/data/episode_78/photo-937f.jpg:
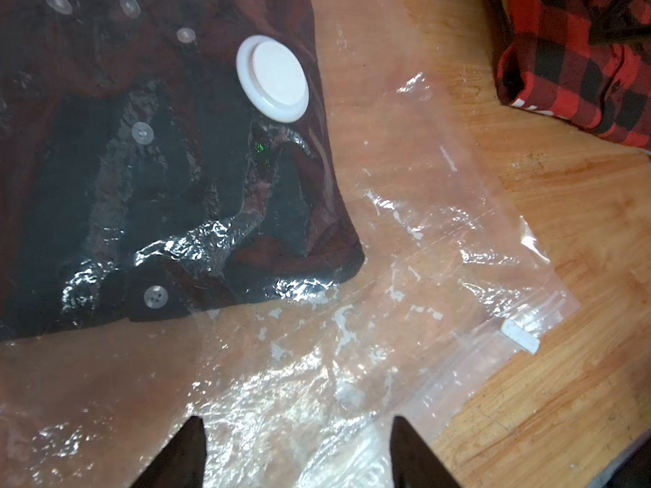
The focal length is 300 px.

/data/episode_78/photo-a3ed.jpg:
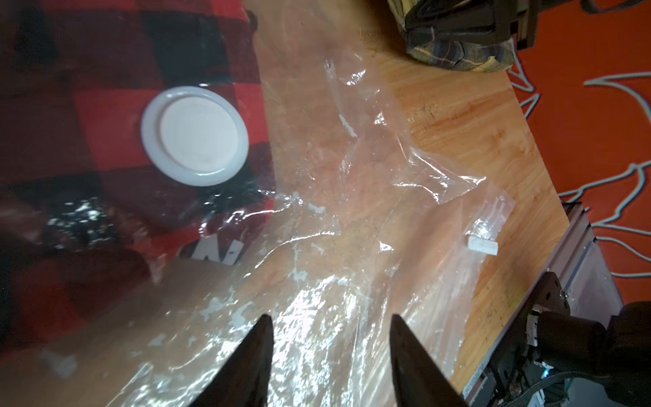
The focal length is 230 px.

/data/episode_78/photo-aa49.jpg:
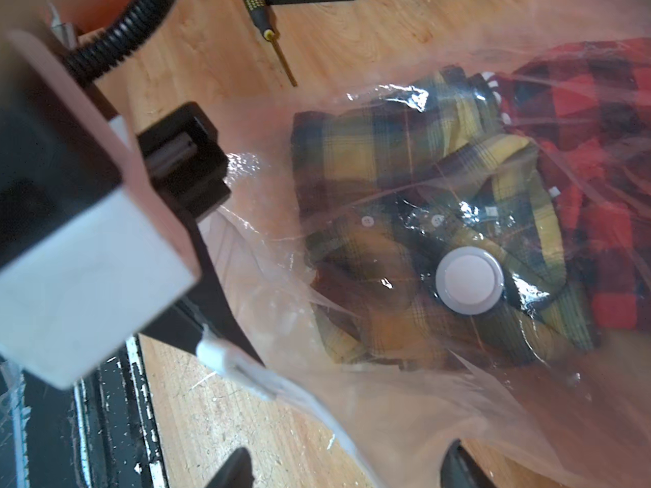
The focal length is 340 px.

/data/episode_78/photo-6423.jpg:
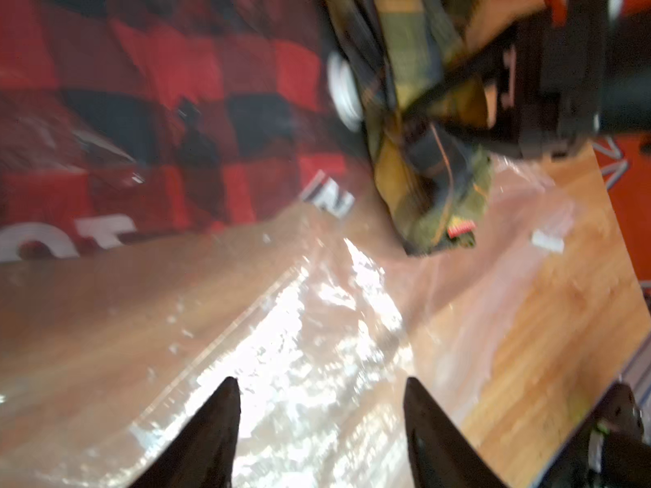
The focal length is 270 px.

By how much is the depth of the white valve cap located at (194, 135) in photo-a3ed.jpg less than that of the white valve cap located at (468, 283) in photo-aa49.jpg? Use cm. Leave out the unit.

19.2

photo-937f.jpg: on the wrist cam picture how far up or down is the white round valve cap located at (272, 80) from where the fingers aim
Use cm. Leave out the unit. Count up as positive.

+9.7

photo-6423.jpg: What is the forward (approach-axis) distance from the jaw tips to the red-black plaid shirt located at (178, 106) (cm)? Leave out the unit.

9.7

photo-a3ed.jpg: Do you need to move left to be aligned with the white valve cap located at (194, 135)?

yes

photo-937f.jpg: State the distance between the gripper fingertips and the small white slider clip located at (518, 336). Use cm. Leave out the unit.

26.8

